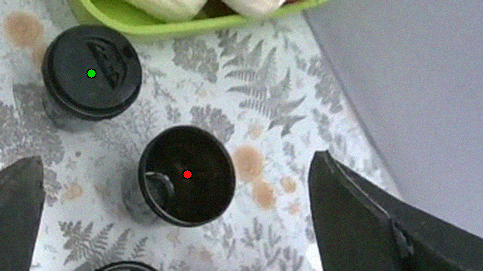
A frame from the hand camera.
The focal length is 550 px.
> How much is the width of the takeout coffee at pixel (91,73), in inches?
3.4 inches.
